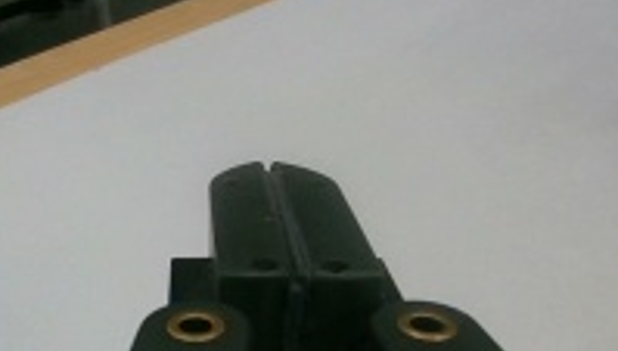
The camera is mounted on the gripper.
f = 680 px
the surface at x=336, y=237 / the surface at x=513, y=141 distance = 329 mm
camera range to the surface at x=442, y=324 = 80 mm
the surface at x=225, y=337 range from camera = 75 mm
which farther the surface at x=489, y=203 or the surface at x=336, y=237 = the surface at x=489, y=203
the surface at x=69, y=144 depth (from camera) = 399 mm
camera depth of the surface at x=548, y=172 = 377 mm
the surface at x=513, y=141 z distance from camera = 404 mm
